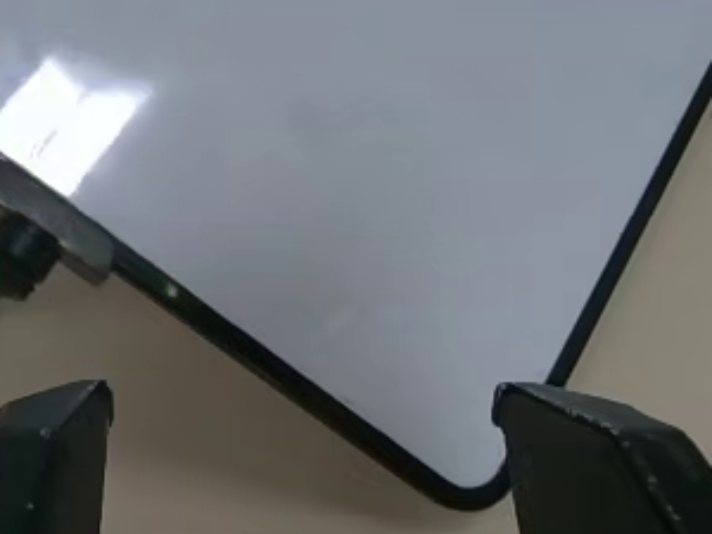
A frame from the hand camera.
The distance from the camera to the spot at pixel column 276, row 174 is 18.5 cm.
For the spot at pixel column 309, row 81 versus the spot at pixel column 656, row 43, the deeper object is the spot at pixel column 656, row 43.
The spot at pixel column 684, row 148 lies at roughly 22.7 cm from the camera.
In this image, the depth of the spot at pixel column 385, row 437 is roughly 18.3 cm.
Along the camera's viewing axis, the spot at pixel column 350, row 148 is 19.3 cm out.
